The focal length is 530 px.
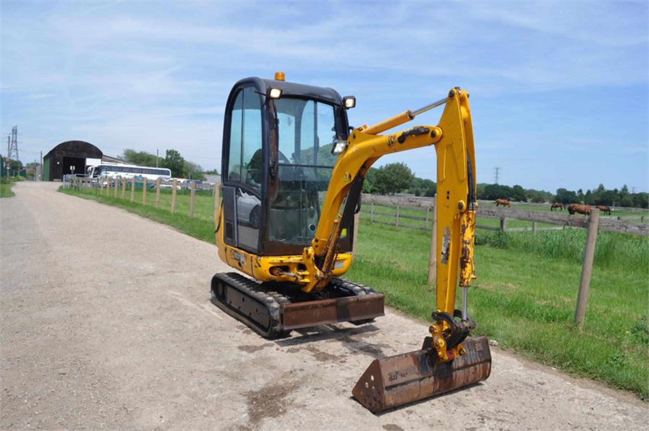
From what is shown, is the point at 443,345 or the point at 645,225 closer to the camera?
the point at 443,345

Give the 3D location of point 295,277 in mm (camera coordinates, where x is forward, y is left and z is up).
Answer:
(6039, 329, -707)

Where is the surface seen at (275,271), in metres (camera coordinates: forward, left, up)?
(6.09, 0.56, -0.64)

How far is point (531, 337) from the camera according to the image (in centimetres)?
593

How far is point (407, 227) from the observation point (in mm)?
21172

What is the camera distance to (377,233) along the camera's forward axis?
19.3 metres

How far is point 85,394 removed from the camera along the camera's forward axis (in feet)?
14.1

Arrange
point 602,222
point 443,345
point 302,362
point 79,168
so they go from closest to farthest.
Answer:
point 443,345 → point 302,362 → point 602,222 → point 79,168

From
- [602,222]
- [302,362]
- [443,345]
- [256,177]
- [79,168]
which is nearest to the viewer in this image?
[443,345]

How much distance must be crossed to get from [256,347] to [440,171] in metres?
2.70

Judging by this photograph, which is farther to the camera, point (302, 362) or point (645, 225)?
point (645, 225)

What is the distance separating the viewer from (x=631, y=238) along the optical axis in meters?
14.8

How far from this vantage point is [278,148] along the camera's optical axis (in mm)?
5977

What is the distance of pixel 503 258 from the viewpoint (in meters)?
14.0

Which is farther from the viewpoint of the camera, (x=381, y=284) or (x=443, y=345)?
(x=381, y=284)

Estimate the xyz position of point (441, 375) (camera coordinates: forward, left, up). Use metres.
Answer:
(4.49, -0.99, -1.35)

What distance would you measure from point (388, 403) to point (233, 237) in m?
3.34

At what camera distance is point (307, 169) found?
621 cm

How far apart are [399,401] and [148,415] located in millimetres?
1947

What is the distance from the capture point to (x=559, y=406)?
14.8ft

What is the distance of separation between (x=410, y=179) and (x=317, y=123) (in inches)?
1575

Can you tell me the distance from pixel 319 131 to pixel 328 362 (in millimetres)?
2695

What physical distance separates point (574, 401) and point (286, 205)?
3.50 metres
